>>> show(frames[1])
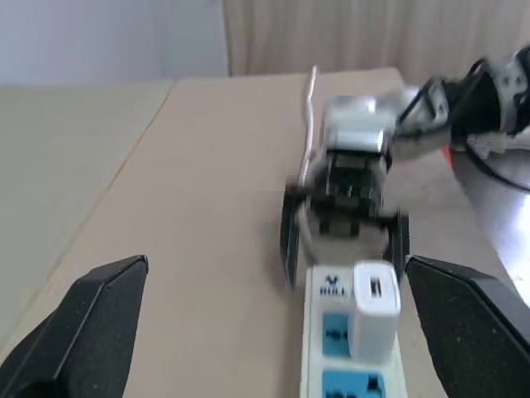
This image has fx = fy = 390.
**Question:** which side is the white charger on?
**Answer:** Right

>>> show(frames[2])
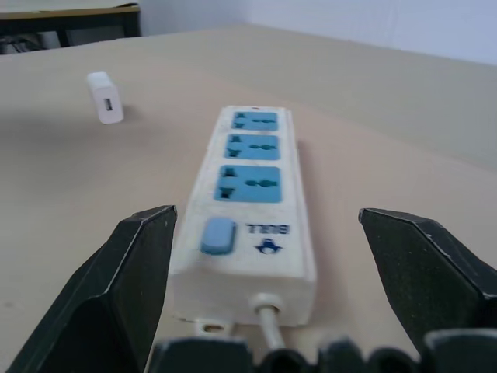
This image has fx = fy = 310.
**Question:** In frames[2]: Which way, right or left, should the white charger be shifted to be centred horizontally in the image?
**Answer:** Right

